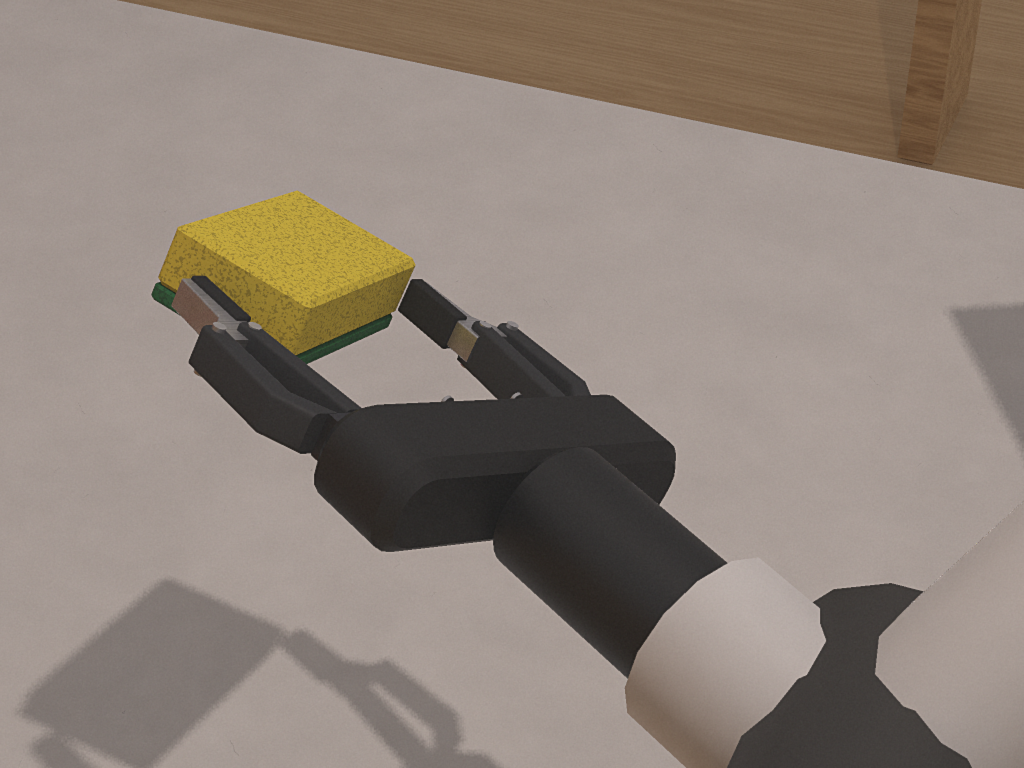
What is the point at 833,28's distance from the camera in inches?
128.58

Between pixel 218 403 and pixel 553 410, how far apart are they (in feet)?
1.43

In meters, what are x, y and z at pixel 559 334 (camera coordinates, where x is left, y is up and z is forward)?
(-0.025, 0.026, 1.200)

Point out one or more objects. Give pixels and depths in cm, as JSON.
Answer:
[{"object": "sponge", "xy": [293, 272], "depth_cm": 76.1}]

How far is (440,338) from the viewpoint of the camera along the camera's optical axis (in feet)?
2.67

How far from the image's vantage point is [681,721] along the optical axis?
2.130ft

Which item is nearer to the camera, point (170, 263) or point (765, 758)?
point (765, 758)

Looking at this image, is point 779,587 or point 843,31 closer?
point 779,587

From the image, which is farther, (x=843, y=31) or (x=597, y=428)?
(x=843, y=31)

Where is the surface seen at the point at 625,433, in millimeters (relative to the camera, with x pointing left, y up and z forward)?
(-38, -16, 750)

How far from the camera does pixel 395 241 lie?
1.27 meters

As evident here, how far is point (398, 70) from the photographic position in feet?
4.71

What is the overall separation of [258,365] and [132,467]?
41.6cm

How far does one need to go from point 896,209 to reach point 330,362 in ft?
1.16

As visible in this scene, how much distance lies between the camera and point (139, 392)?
1152mm

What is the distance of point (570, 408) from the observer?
0.75 metres

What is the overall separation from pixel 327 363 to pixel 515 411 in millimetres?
458

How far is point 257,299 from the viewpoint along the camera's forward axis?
2.466ft
